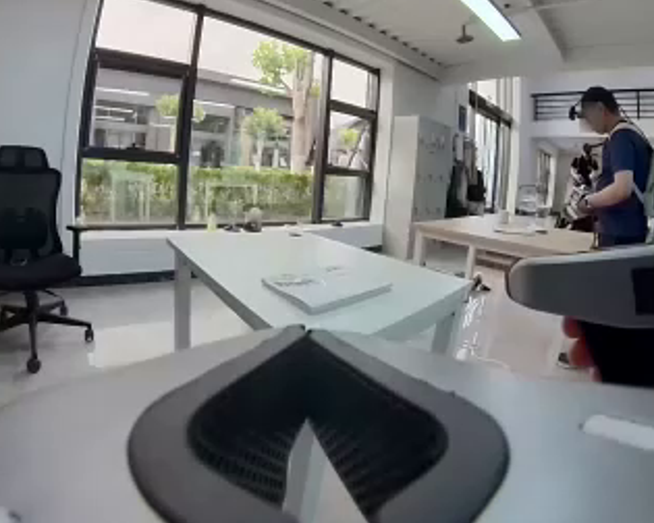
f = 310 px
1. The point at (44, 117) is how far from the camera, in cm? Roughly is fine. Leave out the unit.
157
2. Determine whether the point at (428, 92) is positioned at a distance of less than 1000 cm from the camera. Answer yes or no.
Yes
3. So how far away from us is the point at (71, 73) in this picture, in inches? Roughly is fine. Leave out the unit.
62
